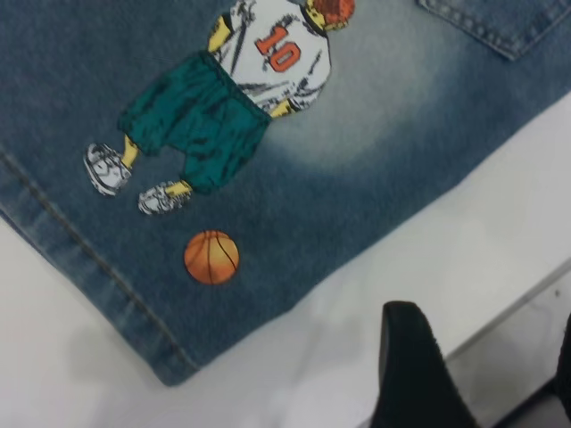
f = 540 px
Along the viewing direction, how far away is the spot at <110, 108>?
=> 0.273 metres.
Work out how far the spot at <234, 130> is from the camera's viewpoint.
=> 0.282 metres.
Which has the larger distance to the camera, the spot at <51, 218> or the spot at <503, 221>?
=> The spot at <503, 221>.
